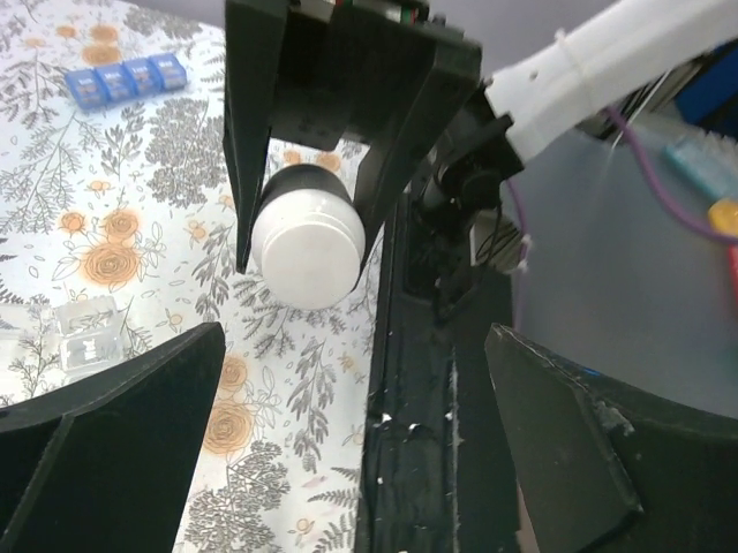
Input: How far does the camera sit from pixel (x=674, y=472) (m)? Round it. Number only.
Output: 0.06
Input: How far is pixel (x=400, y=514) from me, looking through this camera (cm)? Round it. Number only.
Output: 34
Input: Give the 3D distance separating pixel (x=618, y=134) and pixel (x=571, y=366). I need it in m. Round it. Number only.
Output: 0.68
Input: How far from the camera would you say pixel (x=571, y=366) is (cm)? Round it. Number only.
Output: 10
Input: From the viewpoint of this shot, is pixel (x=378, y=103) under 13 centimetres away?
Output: No.
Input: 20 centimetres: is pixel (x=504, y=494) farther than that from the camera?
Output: Yes.
